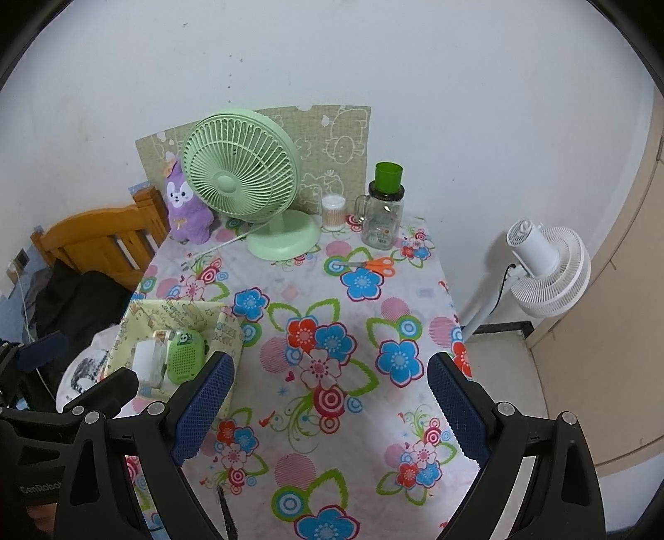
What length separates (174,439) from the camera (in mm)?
60

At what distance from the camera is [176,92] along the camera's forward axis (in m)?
0.376

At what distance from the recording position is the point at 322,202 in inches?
22.00

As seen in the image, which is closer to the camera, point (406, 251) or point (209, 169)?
point (209, 169)

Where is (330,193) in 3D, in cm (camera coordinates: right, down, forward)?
(0.2, -22.8, 61.4)

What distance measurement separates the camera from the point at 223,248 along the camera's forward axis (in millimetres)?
576

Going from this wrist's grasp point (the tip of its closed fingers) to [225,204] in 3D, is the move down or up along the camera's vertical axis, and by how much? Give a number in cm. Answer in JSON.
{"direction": "up", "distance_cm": 17.3}

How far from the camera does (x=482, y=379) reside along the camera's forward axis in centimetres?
105.0

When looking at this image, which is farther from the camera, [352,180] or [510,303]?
[510,303]

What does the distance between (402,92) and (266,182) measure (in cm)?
35.6

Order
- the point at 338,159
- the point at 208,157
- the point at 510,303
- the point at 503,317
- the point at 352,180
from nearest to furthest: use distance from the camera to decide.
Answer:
the point at 208,157 < the point at 338,159 < the point at 352,180 < the point at 510,303 < the point at 503,317

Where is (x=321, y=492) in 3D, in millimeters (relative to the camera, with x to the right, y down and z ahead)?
(-11, 282, 262)

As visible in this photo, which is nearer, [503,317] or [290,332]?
[290,332]

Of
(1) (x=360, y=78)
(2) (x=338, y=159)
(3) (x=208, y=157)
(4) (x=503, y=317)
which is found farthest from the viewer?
(4) (x=503, y=317)

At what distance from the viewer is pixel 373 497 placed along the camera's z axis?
25.3 centimetres

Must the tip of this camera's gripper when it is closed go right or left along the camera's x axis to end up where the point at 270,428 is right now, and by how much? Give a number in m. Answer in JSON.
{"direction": "left", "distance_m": 0.087}

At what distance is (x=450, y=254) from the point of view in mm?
763

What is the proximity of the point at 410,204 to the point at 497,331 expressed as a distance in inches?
40.85

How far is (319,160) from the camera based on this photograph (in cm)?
54.6

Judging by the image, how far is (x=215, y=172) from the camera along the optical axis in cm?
34.0

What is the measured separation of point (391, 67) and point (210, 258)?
0.585m

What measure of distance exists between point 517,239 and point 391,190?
0.385m

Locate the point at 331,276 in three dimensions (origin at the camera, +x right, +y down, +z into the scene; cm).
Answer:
(0.4, -1.6, 51.1)

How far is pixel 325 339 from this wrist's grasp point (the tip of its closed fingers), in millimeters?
297

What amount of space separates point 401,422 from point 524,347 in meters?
1.303

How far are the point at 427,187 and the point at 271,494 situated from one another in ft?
2.342

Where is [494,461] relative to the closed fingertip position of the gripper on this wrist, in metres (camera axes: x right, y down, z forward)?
(0.045, 0.013, -0.082)
